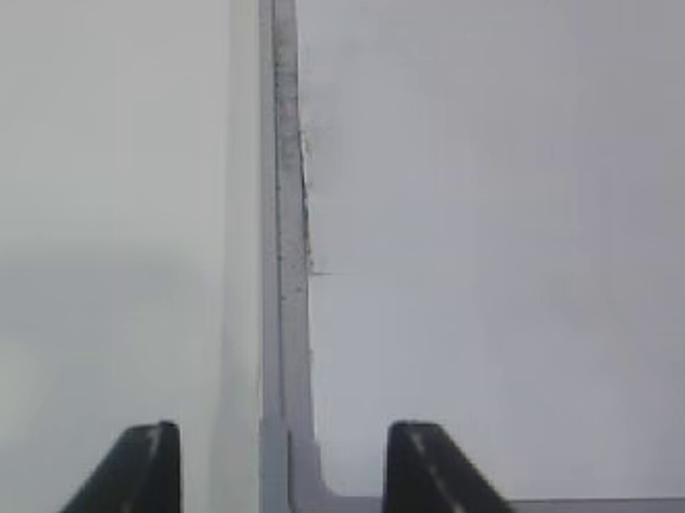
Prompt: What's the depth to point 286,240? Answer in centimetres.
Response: approximately 40.3 centimetres

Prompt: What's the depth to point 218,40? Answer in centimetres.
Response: approximately 48.6 centimetres

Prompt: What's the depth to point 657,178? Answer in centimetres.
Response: approximately 42.8 centimetres

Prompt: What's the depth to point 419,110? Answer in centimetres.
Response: approximately 45.0 centimetres

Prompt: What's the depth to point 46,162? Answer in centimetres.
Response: approximately 43.3 centimetres

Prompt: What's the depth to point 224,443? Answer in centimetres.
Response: approximately 35.1 centimetres

